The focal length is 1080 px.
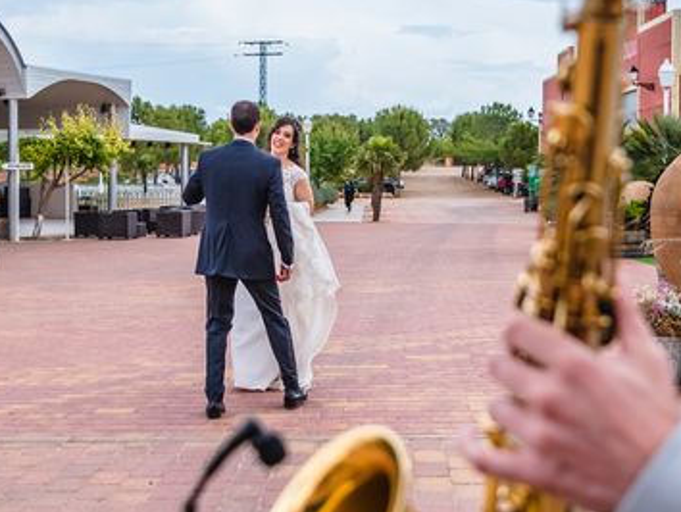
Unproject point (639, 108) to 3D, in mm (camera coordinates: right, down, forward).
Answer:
(10418, -5128, 37109)

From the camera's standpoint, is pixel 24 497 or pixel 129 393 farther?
pixel 129 393

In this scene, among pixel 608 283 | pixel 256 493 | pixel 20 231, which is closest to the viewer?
pixel 608 283

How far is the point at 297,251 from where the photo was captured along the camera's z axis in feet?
26.2

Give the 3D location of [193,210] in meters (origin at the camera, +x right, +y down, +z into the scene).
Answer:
(-4.03, -1.25, 30.03)

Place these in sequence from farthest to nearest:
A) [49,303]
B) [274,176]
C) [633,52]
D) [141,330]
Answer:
1. [633,52]
2. [49,303]
3. [141,330]
4. [274,176]

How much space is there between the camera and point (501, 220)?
122ft

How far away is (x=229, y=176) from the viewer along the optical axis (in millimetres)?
7088

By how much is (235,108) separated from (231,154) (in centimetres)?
31

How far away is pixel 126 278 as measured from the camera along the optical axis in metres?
17.5

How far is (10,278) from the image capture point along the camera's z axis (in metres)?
17.5

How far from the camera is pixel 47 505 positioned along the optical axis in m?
5.46

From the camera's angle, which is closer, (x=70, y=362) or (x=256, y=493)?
(x=256, y=493)

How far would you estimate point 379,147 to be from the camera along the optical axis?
131 feet

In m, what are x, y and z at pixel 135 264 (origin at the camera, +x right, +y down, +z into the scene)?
(-3.73, 0.15, 20.03)

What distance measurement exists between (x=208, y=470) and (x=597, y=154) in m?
0.61

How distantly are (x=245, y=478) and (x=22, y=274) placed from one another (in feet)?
43.5

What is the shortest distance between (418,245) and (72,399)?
55.6ft

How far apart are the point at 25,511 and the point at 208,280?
7.39 feet

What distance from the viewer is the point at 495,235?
2810 cm

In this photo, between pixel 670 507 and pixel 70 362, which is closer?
pixel 670 507

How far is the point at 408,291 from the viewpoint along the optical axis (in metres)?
15.0

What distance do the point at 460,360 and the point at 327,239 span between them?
17.9m
